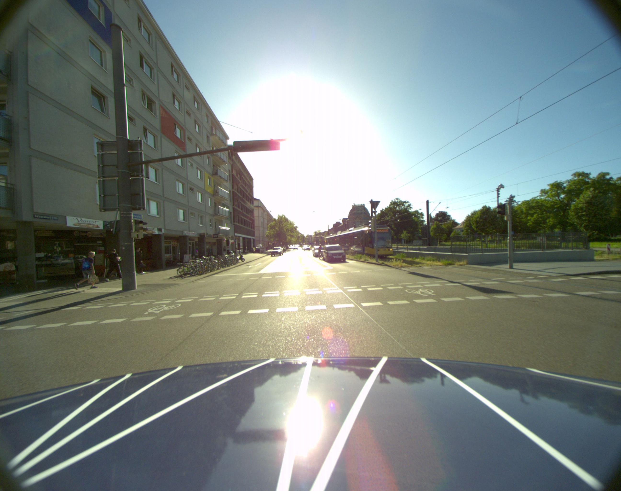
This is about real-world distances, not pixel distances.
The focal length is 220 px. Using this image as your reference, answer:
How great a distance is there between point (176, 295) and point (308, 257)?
2162cm

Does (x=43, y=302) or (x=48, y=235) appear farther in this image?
(x=48, y=235)

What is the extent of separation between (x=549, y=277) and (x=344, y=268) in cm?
964

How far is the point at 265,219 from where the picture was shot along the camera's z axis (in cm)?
7938

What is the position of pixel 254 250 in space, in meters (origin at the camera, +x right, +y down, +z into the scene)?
(-14.94, 0.73, 56.92)

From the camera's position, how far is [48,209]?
399 inches

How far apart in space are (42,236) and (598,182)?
115672 mm

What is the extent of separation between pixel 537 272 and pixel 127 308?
1599 centimetres

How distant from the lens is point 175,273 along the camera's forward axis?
54.1 ft

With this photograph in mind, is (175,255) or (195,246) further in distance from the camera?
(195,246)

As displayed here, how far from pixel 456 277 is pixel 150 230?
20562mm

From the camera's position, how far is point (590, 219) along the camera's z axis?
25.4 meters

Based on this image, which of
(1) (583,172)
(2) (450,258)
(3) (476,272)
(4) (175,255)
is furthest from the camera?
(1) (583,172)

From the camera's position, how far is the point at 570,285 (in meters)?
7.47

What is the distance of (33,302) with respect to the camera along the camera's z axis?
27.5 ft

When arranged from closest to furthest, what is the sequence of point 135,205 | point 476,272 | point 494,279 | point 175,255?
point 494,279 → point 135,205 → point 476,272 → point 175,255

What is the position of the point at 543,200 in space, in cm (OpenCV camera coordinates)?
(6584, -1336, 6206)

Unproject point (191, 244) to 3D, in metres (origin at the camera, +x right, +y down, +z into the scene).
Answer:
(-15.90, -0.51, 28.86)

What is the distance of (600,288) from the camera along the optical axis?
6.65m

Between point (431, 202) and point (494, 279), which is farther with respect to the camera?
point (431, 202)

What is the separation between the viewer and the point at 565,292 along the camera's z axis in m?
6.39

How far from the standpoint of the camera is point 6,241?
12031 mm

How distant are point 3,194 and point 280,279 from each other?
11889mm
